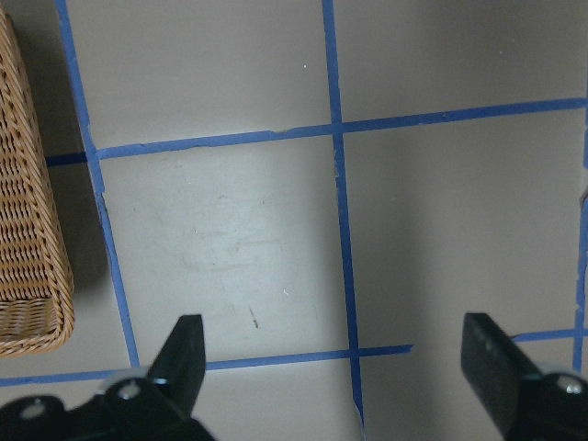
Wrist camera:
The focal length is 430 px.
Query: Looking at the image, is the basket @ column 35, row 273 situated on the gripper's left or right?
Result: Left
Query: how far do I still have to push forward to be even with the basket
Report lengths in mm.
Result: Approx. 250 millimeters
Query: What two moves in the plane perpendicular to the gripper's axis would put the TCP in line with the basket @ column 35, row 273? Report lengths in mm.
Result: 281 millimeters to the left and 69 millimeters down
